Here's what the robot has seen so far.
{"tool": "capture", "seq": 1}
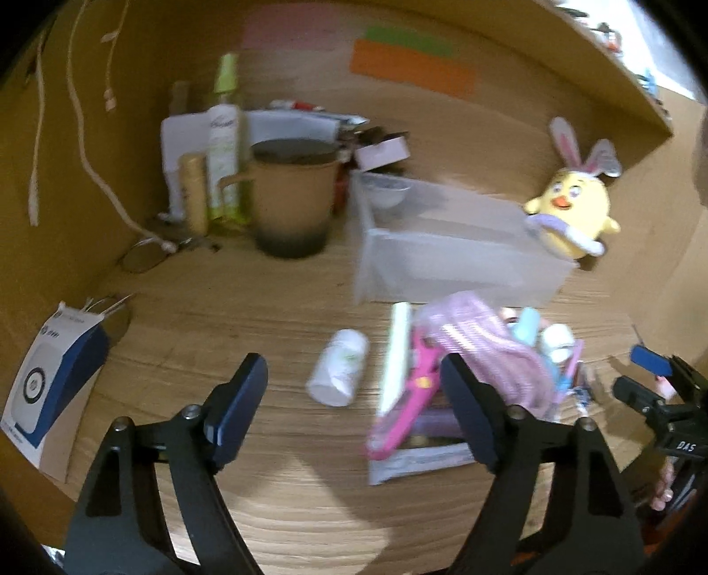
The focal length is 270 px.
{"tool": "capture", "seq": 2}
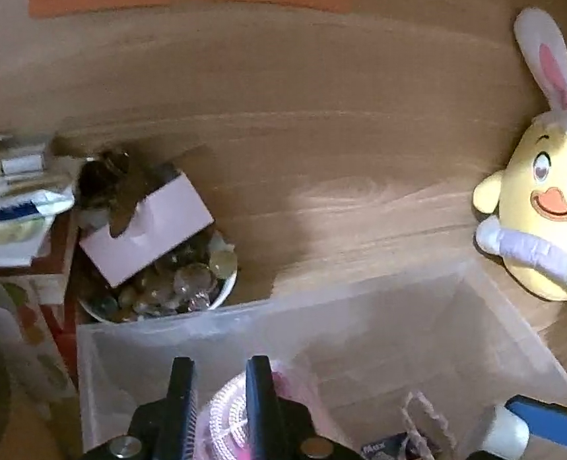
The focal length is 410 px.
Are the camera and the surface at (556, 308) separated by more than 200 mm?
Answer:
Yes
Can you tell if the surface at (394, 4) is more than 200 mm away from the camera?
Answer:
Yes
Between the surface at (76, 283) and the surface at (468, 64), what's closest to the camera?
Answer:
The surface at (76, 283)
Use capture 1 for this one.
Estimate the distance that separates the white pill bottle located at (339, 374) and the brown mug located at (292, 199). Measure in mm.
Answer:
163 mm
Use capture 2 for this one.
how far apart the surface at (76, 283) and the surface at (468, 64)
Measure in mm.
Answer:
356 mm
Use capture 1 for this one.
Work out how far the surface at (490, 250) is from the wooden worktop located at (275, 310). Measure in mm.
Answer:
194 mm
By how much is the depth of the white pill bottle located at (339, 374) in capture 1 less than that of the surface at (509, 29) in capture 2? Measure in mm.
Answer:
148 mm
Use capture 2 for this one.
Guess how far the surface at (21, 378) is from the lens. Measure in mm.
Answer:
164 mm
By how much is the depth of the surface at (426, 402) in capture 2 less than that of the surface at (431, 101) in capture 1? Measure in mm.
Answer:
105 mm
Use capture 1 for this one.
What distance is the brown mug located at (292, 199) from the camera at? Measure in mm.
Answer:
239 mm
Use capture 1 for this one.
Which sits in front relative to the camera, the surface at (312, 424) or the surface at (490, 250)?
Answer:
The surface at (312, 424)
